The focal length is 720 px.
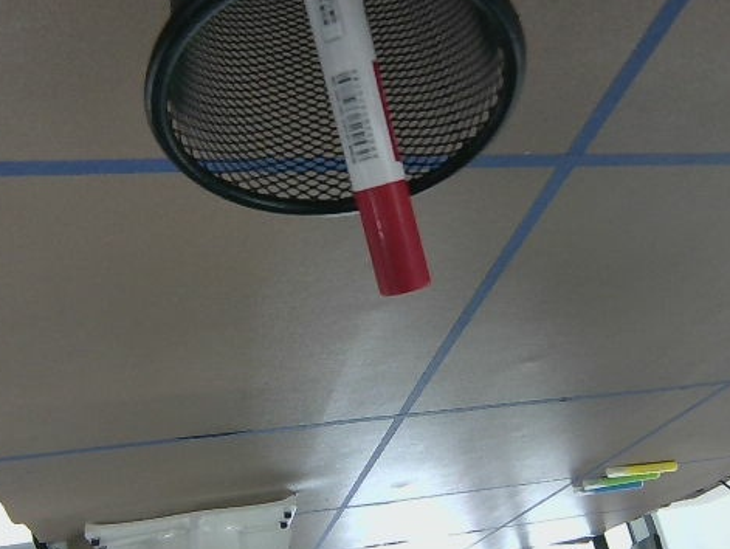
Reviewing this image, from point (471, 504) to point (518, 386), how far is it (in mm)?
560

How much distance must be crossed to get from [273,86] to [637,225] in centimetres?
31.1

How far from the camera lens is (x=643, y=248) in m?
0.493

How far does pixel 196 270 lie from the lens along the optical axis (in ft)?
1.415

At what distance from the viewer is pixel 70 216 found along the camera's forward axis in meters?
0.367

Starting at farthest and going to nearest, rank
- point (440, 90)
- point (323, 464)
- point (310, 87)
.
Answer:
1. point (323, 464)
2. point (310, 87)
3. point (440, 90)

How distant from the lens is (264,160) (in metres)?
0.225

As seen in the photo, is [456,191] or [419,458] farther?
[419,458]

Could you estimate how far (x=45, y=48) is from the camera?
10.81 inches

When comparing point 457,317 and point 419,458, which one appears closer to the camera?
point 457,317

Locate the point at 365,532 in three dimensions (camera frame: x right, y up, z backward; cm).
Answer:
(0.0, -45.5, -126.7)

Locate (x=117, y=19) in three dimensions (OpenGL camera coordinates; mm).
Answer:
(-92, 95, -268)

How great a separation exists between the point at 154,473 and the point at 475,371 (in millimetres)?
370

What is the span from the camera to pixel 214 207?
0.379 meters

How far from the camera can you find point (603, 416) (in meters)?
0.858

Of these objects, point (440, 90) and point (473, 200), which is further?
point (473, 200)

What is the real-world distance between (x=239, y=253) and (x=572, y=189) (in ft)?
0.647

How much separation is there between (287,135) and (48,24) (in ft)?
0.356

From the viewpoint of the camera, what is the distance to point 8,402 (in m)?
0.555

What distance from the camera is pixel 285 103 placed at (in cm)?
23.2

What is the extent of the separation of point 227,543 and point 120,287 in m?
0.651

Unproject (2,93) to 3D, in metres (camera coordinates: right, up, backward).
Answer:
(-0.146, 0.073, -0.291)

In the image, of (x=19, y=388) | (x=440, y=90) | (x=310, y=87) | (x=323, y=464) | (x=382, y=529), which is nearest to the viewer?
(x=440, y=90)
